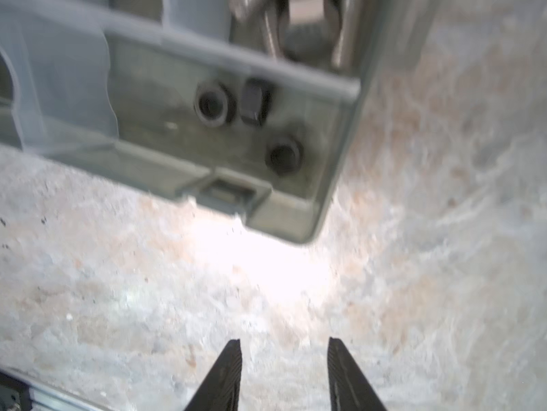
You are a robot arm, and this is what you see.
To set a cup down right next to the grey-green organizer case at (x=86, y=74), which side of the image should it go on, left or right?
Left
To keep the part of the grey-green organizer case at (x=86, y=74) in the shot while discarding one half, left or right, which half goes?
Right
